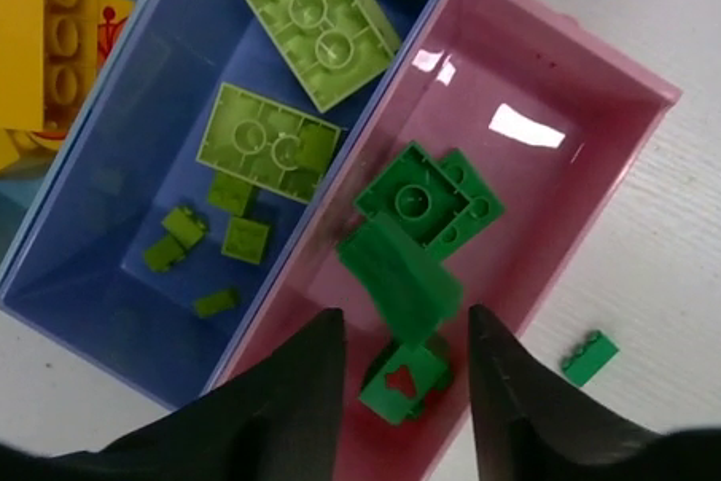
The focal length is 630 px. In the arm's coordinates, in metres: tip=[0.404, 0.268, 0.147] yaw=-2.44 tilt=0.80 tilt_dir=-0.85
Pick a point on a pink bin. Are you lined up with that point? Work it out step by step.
Pink bin: at (505, 83)
Where the gripper would land, going straight down: (424, 264)
Offset right in the picture ≈ 0.034 m
Offset up in the picture ≈ 0.073 m
Picture right, in the arm's axes = (cos(yaw), sin(yaw)) = (cos(-2.44), sin(-2.44)) = (-0.764, -0.645)
Picture up, in the arm's axes = (-sin(yaw), cos(yaw)) = (0.645, -0.764)
Move = offset right * picture right + offset up * picture up = 0.034 * (-0.764, -0.645) + 0.073 * (0.645, -0.764) = (0.021, -0.078) m
Target = tip + move = (0.404, 0.268) + (0.021, -0.078) = (0.425, 0.190) m
Length of the move = sqrt(0.021^2 + (-0.078)^2) = 0.081 m
Lined up (within 0.02 m)? 0.081 >= 0.02, so no
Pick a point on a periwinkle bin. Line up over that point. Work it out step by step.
Periwinkle bin: at (80, 282)
Where the gripper would land, going straight down: (424, 264)
Offset right in the picture ≈ -0.128 m
Offset up in the picture ≈ -0.001 m
Picture right, in the arm's axes = (cos(yaw), sin(yaw)) = (cos(-2.44), sin(-2.44)) = (-0.764, -0.645)
Picture up, in the arm's axes = (-sin(yaw), cos(yaw)) = (0.645, -0.764)
Move = offset right * picture right + offset up * picture up = -0.128 * (-0.764, -0.645) + (-0.001) * (0.645, -0.764) = (0.097, 0.083) m
Target = tip + move = (0.404, 0.268) + (0.097, 0.083) = (0.501, 0.351) m
Length of the move = sqrt(0.097^2 + 0.083^2) = 0.128 m
Lined up to begin with (within 0.02 m)? 0.128 >= 0.02, so no
